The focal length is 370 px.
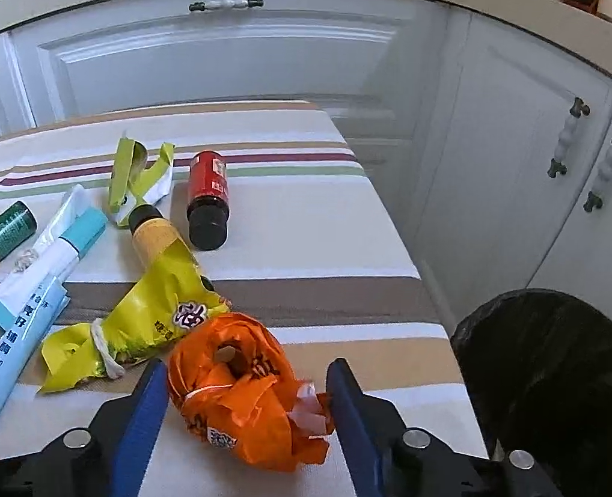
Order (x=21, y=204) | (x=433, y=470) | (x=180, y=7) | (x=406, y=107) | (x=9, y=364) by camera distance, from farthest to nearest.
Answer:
(x=406, y=107) > (x=180, y=7) > (x=21, y=204) > (x=9, y=364) > (x=433, y=470)

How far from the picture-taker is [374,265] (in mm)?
188

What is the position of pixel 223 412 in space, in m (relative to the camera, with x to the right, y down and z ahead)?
(-0.022, 0.046, 0.095)

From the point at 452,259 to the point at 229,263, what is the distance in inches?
25.51

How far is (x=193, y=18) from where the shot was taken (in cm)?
50.7

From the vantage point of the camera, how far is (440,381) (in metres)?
0.141

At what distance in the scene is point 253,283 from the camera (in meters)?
0.173

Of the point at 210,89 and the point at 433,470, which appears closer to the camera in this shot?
the point at 433,470

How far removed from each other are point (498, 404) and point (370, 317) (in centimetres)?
27.1

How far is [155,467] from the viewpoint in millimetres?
105

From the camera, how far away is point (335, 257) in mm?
190

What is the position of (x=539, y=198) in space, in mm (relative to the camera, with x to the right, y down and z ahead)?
(349, -79, 468)

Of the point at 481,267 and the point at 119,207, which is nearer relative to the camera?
the point at 119,207

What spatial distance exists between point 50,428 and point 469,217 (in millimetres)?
699

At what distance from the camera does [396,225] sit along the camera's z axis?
0.936 metres

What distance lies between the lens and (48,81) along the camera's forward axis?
50.1 cm

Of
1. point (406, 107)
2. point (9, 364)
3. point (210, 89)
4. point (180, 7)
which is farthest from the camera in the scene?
point (406, 107)

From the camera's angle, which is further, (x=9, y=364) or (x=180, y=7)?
(x=180, y=7)

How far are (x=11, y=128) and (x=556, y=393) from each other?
93.7 cm

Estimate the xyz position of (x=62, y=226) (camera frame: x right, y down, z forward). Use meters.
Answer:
(-0.134, -0.015, 0.175)

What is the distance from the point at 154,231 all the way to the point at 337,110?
60.5cm

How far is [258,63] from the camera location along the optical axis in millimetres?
594

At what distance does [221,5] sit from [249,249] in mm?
497
